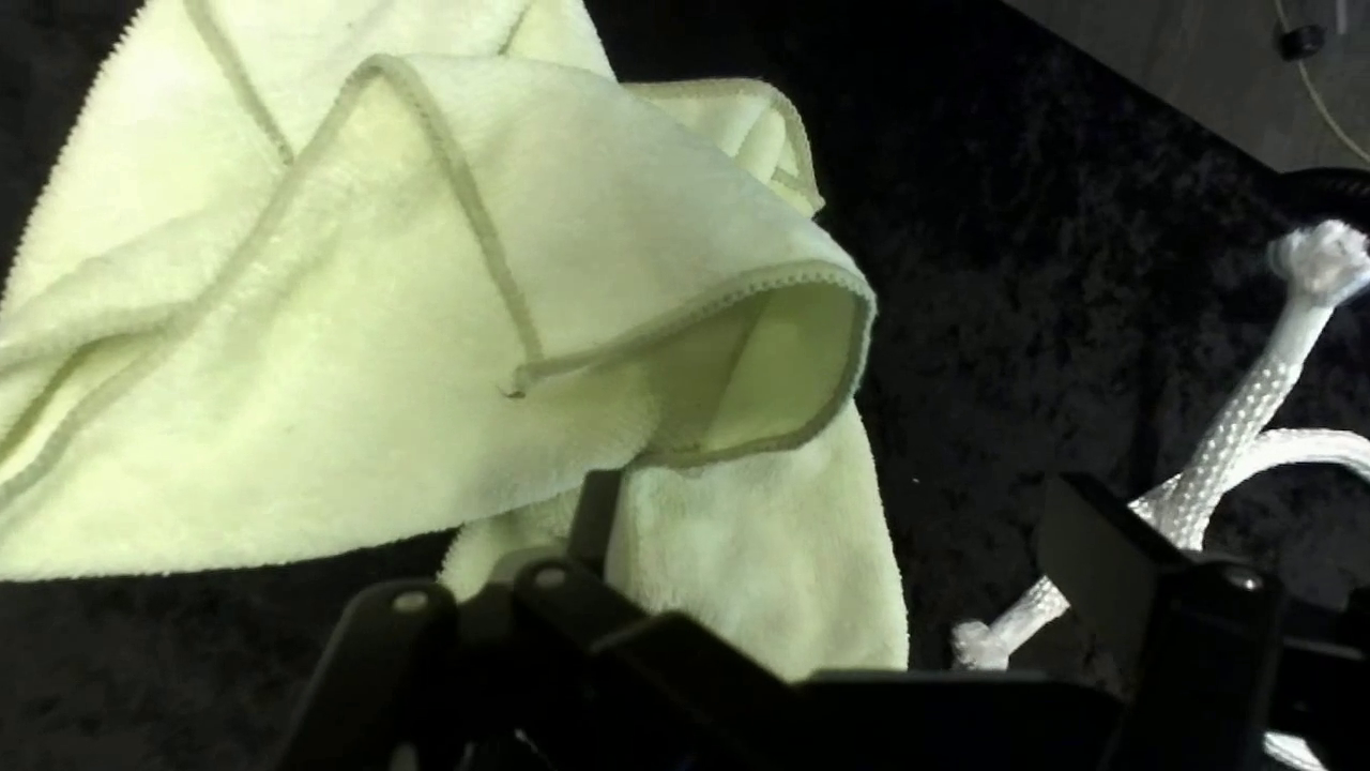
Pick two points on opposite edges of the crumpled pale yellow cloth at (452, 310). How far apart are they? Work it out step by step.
Real size ≈ 20.1 cm
Endpoints: (16, 255), (866, 363)
Size in pixels = √((866 − 16)² + (363 − 255)²) = 857 px
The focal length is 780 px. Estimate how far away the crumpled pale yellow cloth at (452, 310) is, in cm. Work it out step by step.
Distance = focal length × real size / size in pixels = 780 × 20.1 / 857 = 18.3 cm
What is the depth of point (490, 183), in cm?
20.1
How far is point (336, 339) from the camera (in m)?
0.192
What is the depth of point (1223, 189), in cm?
33.3
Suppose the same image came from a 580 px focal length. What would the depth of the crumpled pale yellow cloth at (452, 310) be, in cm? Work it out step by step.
Distance = focal length × real size / size in pixels = 580 × 20.1 / 857 = 13.6 cm
